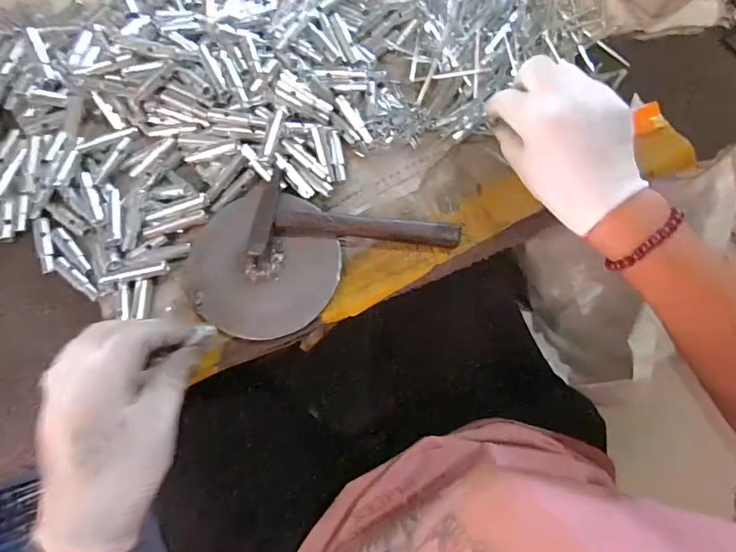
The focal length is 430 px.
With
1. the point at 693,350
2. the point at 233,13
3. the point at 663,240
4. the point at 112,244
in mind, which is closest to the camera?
the point at 663,240

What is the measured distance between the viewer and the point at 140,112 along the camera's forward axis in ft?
1.300

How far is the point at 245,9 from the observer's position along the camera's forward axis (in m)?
0.415

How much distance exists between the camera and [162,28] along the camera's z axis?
1.340 ft

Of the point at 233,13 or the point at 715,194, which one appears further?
the point at 715,194

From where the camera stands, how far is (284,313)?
371 millimetres

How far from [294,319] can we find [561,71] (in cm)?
28.9

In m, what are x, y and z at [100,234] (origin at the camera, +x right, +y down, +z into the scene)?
(-0.229, -0.038, 0.382)

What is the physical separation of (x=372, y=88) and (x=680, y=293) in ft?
1.018

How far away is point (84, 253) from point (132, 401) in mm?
165

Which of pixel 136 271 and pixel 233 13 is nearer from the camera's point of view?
pixel 136 271

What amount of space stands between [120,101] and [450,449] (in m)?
0.443

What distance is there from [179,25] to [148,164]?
0.145 metres

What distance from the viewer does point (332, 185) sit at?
1.275 feet

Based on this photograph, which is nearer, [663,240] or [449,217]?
[663,240]

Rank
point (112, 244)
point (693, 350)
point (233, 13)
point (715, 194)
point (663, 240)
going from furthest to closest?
point (715, 194) > point (233, 13) > point (112, 244) > point (693, 350) > point (663, 240)

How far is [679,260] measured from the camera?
273mm

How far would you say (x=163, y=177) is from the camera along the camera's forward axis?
38.6cm

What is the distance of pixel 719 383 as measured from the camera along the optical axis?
312 millimetres

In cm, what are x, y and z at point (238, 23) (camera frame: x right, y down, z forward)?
(-12.6, -24.8, 40.8)

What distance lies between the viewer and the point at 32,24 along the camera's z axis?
1.365ft

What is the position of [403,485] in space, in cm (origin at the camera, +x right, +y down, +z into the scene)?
(3.2, 18.1, 38.8)

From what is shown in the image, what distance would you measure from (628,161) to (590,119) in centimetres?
4.7
